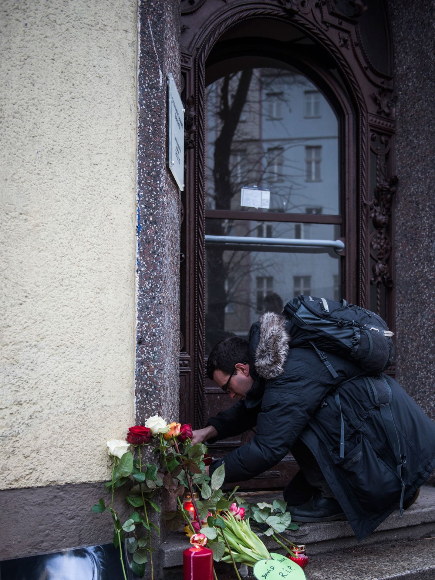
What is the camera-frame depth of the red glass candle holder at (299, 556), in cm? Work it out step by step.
Opposite edges: (290, 547), (308, 560)
Physical span parallel to the image plane ≈ 10.3 cm
Span in pixels = √((308 - 290)² + (560 - 547)²) = 22 px
Focal length ≈ 630 px
Distance = focal length · physical span / span in pixels = 630 · 10.3 / 22 = 295.0 cm
